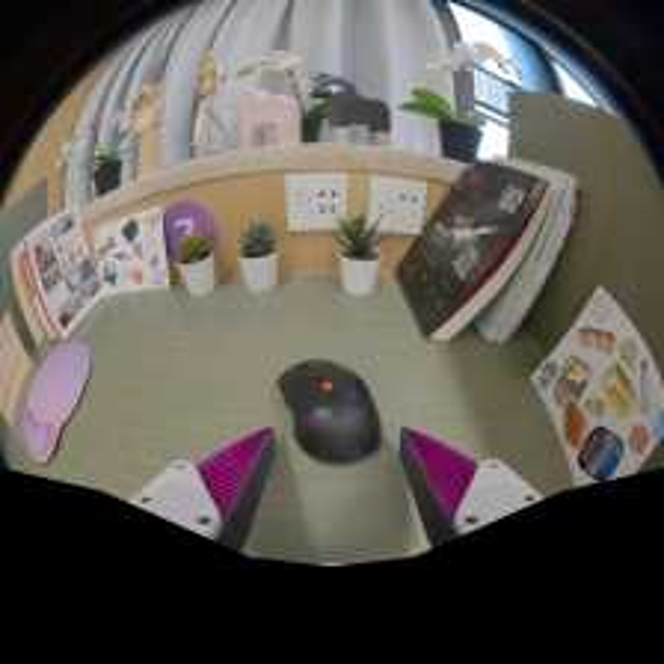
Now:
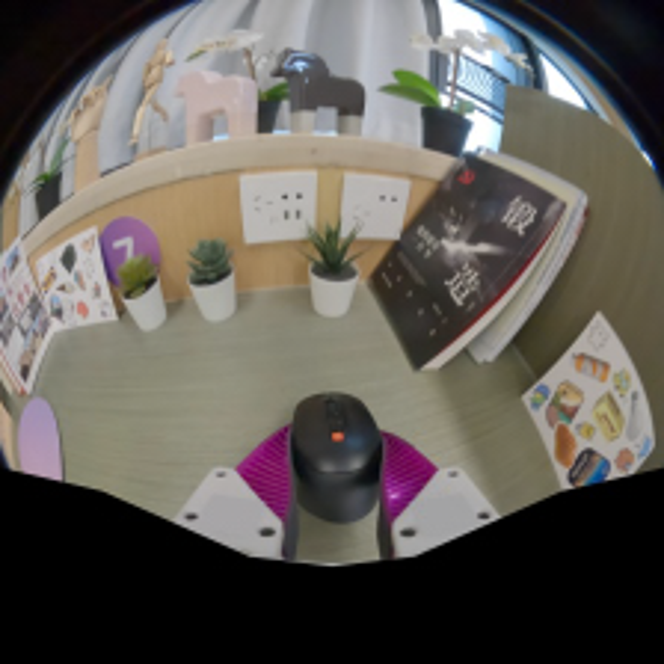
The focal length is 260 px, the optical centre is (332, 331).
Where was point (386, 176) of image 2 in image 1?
[406, 179]
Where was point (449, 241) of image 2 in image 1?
[457, 230]
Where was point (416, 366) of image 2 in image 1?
[426, 334]
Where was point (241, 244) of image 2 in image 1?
[285, 231]
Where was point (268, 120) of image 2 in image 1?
[312, 134]
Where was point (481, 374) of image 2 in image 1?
[490, 352]
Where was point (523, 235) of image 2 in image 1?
[513, 213]
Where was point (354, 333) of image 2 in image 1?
[374, 308]
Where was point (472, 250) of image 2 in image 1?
[475, 233]
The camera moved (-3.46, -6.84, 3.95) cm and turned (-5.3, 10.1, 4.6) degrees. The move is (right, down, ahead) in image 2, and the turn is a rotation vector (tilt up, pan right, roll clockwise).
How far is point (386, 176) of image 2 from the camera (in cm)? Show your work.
Match in image 1: (406, 179)
Lens distortion: too large to triangulate
Depth ≈ 28.0 cm
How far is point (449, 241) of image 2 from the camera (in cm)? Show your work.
Match in image 1: (457, 230)
Lens distortion: too large to triangulate
Depth ≈ 26.5 cm
